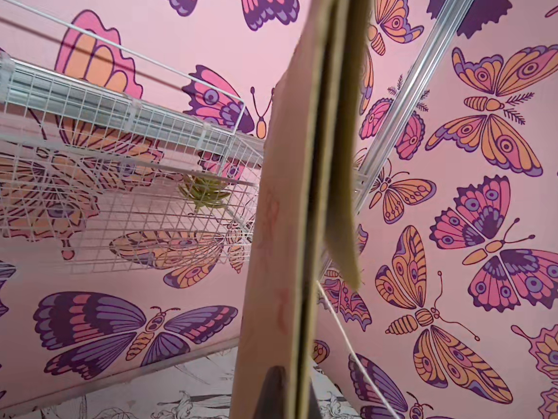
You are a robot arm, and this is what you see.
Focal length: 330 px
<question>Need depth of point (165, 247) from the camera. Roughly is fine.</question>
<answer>About 50 centimeters.</answer>
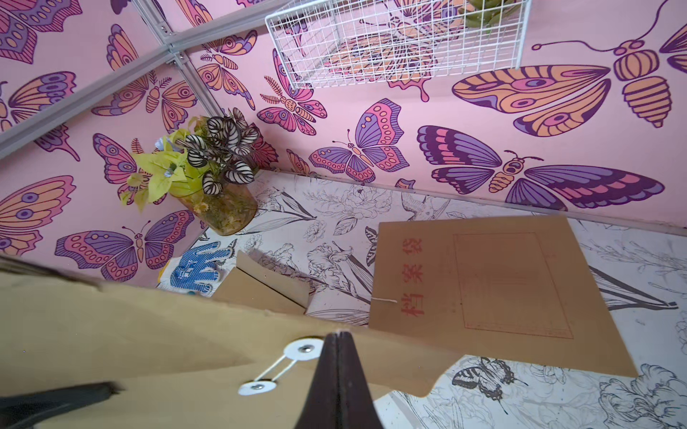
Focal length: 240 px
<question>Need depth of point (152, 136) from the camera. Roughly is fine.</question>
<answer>About 66 centimeters.</answer>
